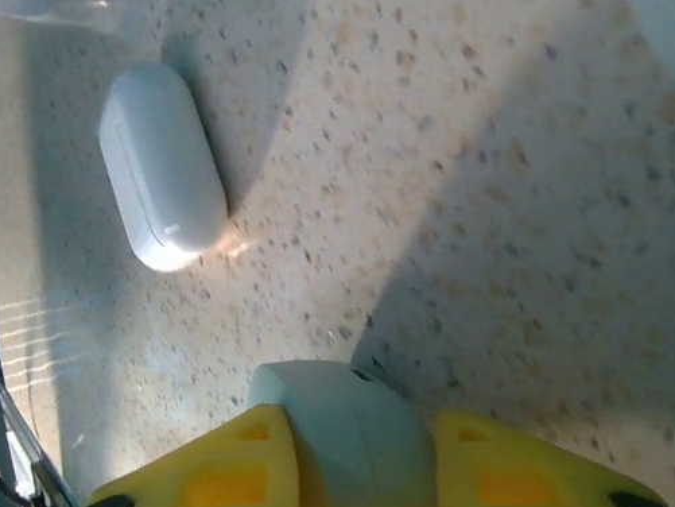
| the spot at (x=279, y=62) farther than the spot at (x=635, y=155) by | 2.2 inches |
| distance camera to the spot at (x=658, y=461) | 3.0 inches |
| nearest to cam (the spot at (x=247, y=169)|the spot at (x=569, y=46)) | The spot at (x=569, y=46) |
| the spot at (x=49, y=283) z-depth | 14.2 inches |
